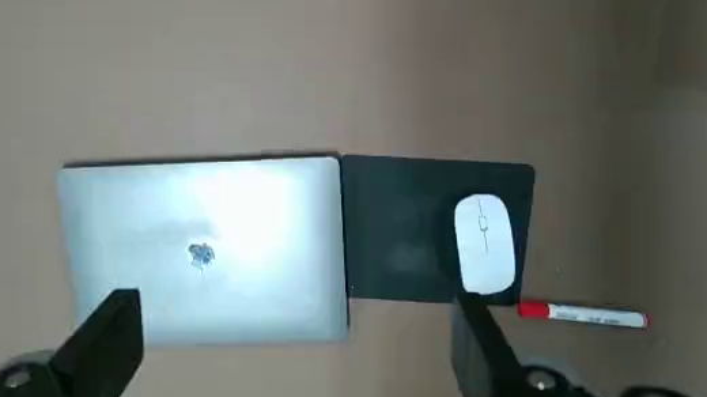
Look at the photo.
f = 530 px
Input: the laptop at (x=205, y=250) less than 8.8 inches from the end effector fingertips
Options: No | Yes
Output: No
